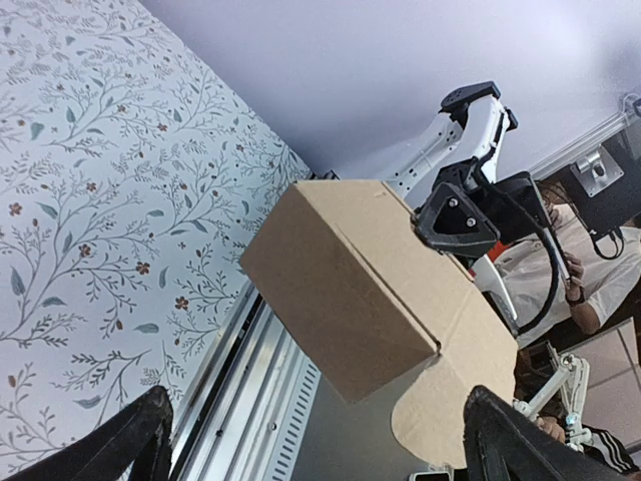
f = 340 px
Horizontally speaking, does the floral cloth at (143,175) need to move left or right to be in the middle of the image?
right
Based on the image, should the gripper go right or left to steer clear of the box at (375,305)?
left
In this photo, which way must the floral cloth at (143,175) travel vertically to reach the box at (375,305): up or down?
down
